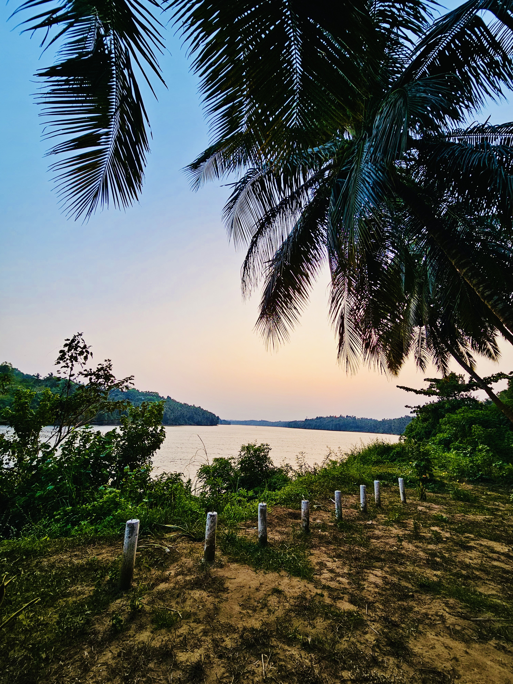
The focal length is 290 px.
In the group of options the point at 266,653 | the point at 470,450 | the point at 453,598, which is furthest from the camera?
the point at 470,450

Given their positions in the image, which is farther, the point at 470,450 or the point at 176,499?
the point at 470,450

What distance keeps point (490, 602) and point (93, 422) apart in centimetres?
860

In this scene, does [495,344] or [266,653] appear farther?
[495,344]

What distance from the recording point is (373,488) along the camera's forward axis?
7895 mm

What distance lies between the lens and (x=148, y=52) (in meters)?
1.31

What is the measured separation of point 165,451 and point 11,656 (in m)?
16.9

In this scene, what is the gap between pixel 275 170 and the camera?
2.00 metres

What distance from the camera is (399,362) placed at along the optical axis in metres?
6.34

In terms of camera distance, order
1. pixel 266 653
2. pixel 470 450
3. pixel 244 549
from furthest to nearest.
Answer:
pixel 470 450 → pixel 244 549 → pixel 266 653

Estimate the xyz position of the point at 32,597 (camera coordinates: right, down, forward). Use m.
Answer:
(-2.13, 2.42, 2.77)

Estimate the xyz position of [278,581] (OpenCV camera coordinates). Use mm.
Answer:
(250, 2730, 3324)

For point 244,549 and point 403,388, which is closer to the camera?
point 244,549

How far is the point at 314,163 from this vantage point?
483 cm

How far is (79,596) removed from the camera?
288cm

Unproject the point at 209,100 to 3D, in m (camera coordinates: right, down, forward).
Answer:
(-0.27, -1.38, 1.67)

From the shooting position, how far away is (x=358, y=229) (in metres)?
3.62

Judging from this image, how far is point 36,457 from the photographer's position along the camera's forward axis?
5691 millimetres

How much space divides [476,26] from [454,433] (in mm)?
12954

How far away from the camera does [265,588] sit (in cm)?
317

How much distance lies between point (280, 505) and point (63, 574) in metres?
4.42

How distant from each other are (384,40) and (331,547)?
5.55 meters

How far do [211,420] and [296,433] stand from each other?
2284 centimetres
